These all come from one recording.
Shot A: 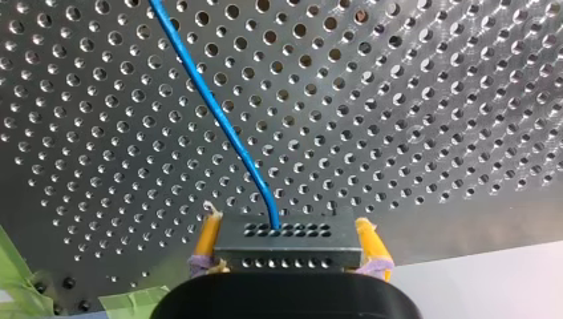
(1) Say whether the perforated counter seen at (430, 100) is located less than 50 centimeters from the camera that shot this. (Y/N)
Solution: Y
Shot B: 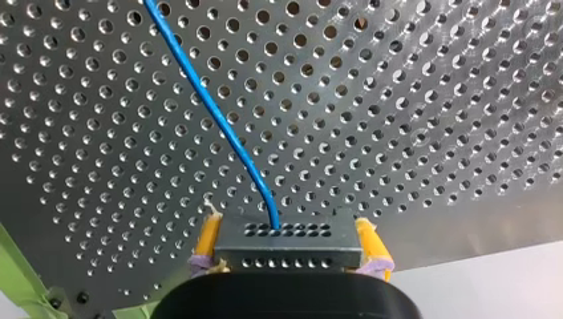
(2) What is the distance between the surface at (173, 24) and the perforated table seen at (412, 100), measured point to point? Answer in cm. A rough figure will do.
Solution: About 17 centimeters
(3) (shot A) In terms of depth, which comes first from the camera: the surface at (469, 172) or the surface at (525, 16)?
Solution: The surface at (525, 16)
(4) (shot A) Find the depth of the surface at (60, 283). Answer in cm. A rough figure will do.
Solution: About 38 centimeters
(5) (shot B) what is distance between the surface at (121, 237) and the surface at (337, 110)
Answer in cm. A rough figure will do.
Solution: About 21 centimeters
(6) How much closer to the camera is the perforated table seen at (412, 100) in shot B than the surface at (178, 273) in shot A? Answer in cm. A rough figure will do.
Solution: 8 centimeters
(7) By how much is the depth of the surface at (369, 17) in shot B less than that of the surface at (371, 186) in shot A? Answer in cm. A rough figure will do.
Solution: 6 centimeters
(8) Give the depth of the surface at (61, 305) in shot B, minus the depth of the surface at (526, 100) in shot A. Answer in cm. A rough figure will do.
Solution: 10 centimeters
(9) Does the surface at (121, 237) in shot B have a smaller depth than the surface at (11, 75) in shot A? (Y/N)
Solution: N
